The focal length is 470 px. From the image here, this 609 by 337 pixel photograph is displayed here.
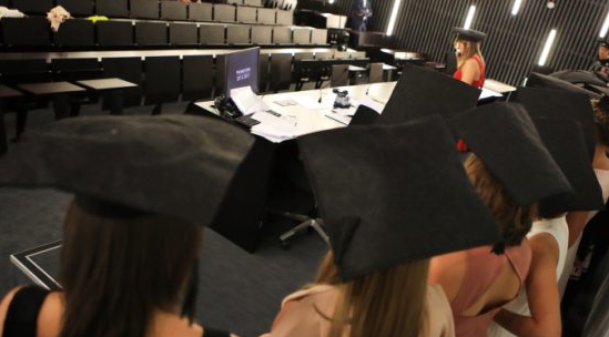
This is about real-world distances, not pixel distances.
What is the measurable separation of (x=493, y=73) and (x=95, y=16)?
8684mm

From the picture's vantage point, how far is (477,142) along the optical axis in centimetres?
133

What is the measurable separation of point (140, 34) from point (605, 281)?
6.17 meters

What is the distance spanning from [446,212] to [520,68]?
36.2 feet

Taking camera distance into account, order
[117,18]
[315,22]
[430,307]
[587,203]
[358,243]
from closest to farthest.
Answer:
1. [358,243]
2. [430,307]
3. [587,203]
4. [117,18]
5. [315,22]

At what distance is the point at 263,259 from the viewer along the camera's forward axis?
3573 mm

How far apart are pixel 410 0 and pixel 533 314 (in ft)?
38.1

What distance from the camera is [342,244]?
0.93 m

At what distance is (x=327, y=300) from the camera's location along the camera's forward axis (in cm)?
103

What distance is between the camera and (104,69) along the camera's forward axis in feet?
17.0

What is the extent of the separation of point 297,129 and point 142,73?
2.80 meters

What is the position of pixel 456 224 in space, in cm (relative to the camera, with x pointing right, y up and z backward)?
(32, -12, -96)

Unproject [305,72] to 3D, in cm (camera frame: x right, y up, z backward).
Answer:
(2, 147, -719)

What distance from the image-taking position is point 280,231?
401 cm

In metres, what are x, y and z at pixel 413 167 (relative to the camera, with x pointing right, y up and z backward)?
(0.23, 0.00, -0.99)

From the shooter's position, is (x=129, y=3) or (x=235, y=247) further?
(x=129, y=3)

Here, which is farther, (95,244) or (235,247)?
(235,247)

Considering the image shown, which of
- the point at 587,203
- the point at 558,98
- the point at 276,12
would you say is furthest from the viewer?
the point at 276,12

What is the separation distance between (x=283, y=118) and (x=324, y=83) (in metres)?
4.45

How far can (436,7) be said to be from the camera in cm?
1156

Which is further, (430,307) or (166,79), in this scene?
(166,79)

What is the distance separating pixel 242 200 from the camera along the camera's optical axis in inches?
145

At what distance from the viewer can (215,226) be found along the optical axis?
3.82m
